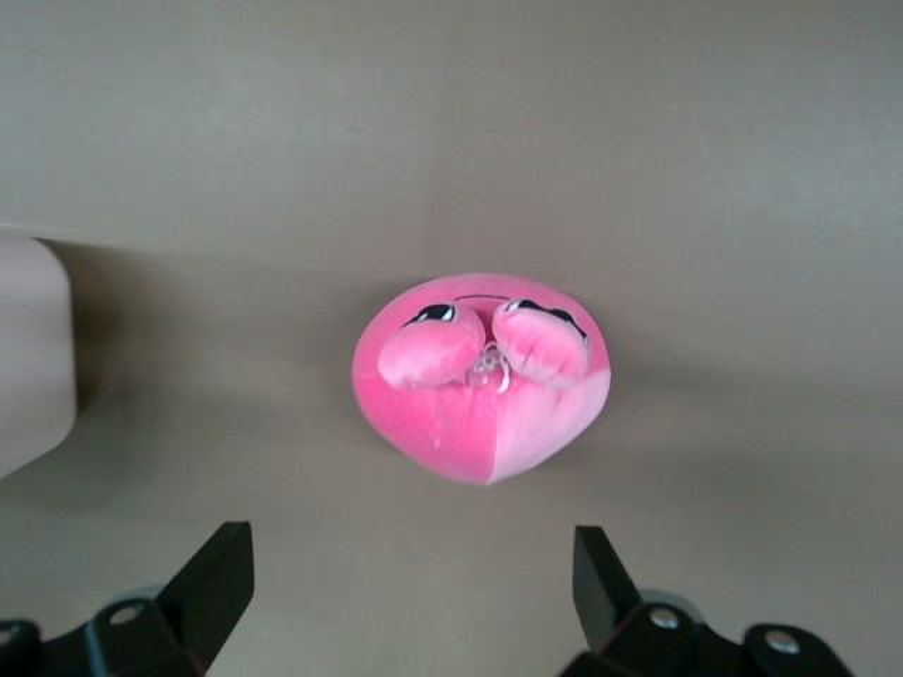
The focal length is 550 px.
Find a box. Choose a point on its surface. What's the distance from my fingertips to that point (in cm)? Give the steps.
Where the fingertips would meet: pixel (419, 539), depth ≈ 16.4 cm
Box: pixel (28, 354), depth ≈ 41.5 cm
Forward = object depth - fingertip depth = 41.5 - 16.4 = 25.1 cm
Right of the fingertips ≈ -31.6 cm
Down from the fingertips ≈ -4.9 cm
Straight-line distance = √(forward² + right² + down²) = √(25.1² + (-31.6)² + (-4.9)²) = 40.7 cm
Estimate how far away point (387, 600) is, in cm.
51.3
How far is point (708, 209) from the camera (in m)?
0.424
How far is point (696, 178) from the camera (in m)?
0.421
